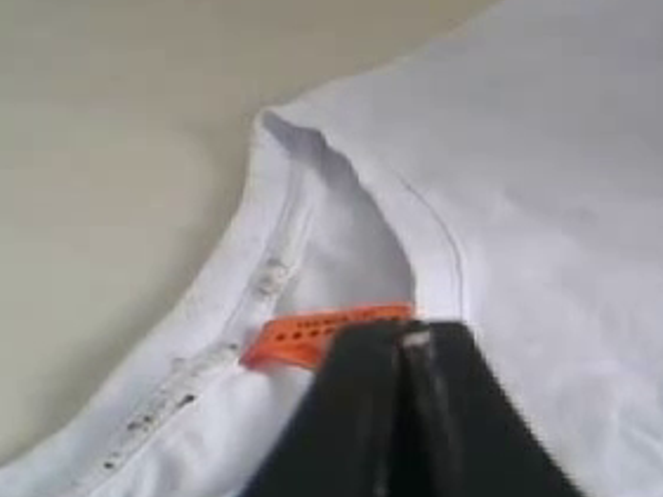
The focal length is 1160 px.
The range from the camera to the spot at <381, 472> is 8.9 cm.
In this image, the depth of the spot at <41, 34> is roughly 48.1 cm.
The extra depth of the spot at <175, 109> over the spot at <378, 248> is 6.3 cm.
The spot at <109, 95> lies at roughly 45.0 cm from the camera.
The spot at <279, 10> lies at roughly 50.1 cm from the camera.
Seen from the camera, the spot at <182, 81> lies at a depth of 45.8 cm.
